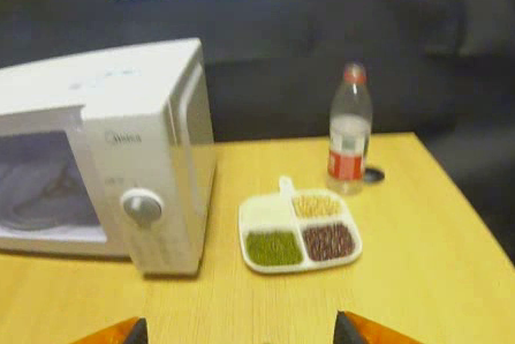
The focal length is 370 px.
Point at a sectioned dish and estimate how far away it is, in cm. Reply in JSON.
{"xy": [300, 232], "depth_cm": 48.0}
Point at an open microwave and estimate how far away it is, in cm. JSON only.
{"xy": [73, 148], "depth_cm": 34.9}
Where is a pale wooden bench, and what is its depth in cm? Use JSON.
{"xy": [418, 263], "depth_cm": 41.5}
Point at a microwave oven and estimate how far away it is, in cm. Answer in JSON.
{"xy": [142, 125], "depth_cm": 32.1}
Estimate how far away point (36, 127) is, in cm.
34.3
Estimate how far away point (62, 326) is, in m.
0.371
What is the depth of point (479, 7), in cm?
57.6
